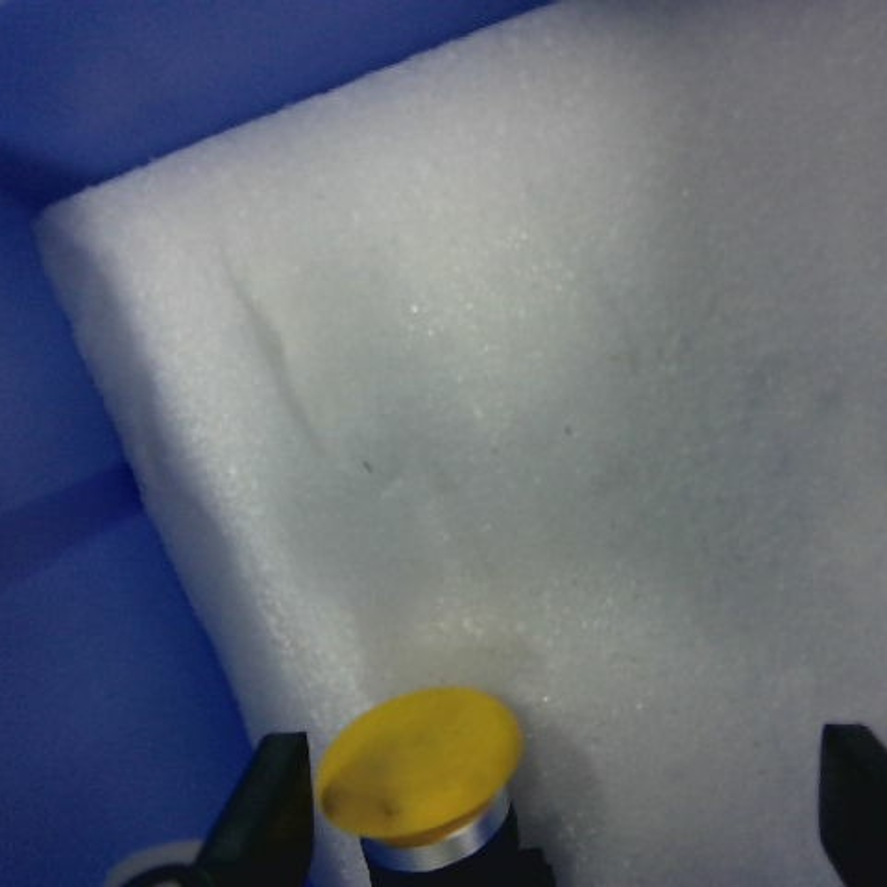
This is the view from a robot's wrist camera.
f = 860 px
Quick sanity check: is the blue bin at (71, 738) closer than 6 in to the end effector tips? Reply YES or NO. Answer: YES.
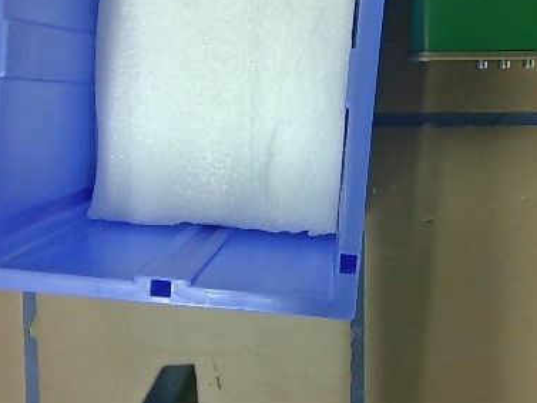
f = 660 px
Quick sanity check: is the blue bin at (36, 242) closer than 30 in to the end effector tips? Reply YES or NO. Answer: YES.
